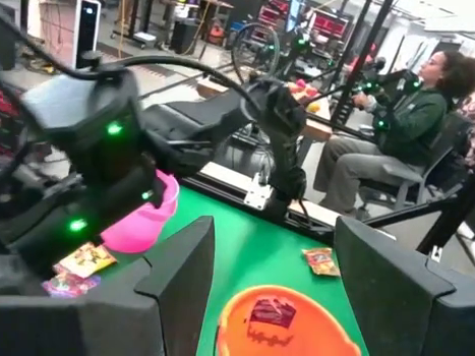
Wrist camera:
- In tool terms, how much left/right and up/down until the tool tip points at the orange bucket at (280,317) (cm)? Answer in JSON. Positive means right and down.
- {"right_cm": 3.1, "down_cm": 28.1}
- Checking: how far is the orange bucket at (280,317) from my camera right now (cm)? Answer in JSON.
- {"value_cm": 45.0}
